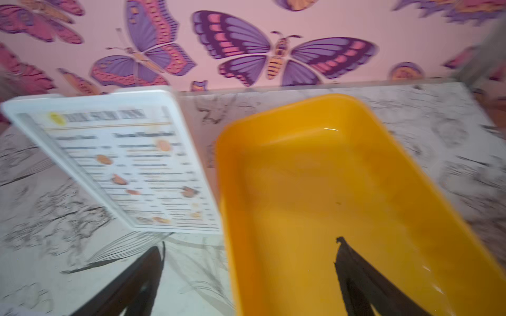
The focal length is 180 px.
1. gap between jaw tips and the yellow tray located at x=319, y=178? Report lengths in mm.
236
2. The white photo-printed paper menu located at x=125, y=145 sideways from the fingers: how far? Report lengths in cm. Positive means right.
-12.3
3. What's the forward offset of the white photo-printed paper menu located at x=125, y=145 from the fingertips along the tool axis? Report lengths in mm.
98
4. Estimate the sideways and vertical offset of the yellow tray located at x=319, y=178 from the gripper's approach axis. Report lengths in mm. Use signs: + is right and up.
117, -78
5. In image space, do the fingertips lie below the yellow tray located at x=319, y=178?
yes
